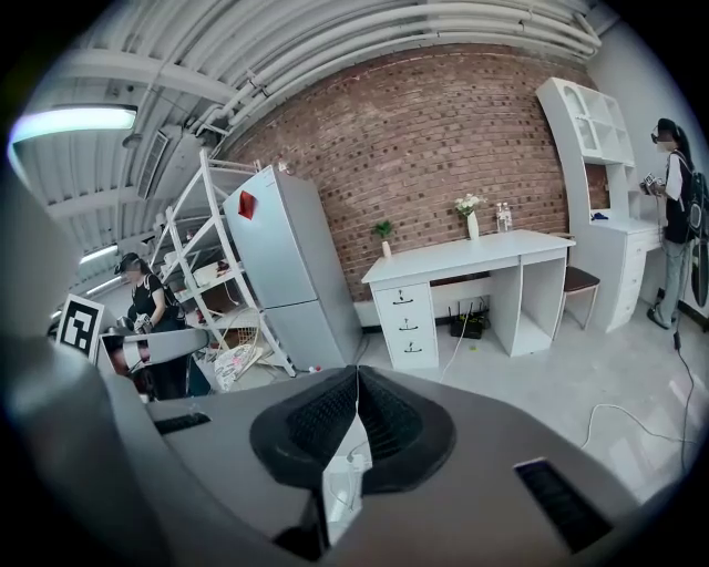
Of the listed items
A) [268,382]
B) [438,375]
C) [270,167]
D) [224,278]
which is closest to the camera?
[270,167]

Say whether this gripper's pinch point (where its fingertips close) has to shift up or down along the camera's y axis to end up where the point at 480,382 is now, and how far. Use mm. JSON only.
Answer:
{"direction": "down", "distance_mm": 556}

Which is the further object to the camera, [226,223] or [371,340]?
[371,340]

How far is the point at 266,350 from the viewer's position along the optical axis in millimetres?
1353

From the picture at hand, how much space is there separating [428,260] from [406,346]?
1.851 feet

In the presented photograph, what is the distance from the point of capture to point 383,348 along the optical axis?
4.677 feet

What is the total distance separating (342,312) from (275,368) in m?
0.952

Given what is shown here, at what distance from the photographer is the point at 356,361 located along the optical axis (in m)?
1.358

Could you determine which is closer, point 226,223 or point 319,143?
point 226,223

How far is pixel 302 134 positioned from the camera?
1176 mm

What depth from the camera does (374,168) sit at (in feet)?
3.838

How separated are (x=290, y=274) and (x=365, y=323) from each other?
0.960m

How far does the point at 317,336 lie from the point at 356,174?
1291 mm

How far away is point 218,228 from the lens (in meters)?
0.951

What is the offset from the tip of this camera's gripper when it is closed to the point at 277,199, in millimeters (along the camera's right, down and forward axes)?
(-438, -527, 725)

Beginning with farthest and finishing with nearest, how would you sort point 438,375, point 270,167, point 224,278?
point 224,278, point 438,375, point 270,167

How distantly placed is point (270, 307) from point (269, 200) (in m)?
0.731

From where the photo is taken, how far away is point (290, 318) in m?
1.130

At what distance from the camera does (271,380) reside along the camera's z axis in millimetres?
1348

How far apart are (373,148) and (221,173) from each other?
4.144 ft

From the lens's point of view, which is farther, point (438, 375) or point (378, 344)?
point (378, 344)

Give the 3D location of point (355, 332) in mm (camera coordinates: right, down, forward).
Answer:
(-16, 450, 1510)

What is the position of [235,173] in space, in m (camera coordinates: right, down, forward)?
(-1.061, -0.971, 1.114)

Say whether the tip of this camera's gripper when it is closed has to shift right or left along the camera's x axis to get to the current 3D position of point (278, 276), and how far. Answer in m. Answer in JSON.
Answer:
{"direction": "left", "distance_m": 0.496}

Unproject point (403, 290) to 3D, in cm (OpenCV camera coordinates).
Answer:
(26.0, 3.6, 90.4)

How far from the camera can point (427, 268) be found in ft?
2.650

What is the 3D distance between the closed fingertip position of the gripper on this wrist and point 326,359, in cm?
123.5
